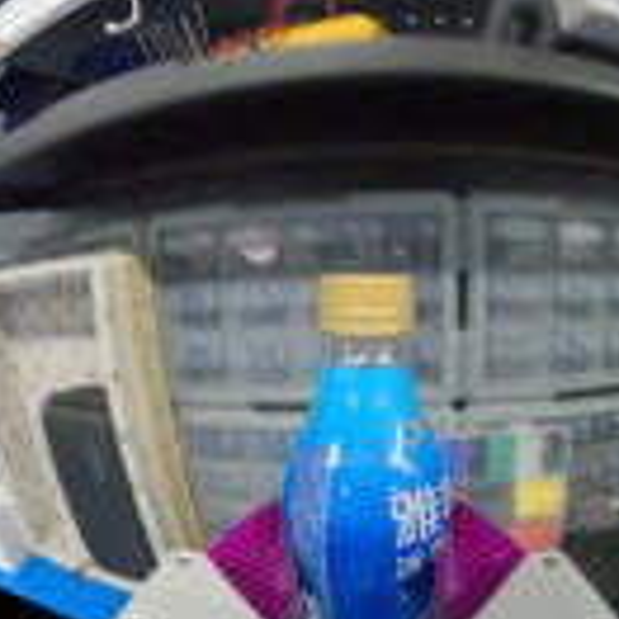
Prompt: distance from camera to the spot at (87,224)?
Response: 47.4 cm.

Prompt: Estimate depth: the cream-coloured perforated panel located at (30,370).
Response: 40.8 cm.

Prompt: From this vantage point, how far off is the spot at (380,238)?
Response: 33.9 cm.

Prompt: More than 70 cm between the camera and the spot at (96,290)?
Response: No.

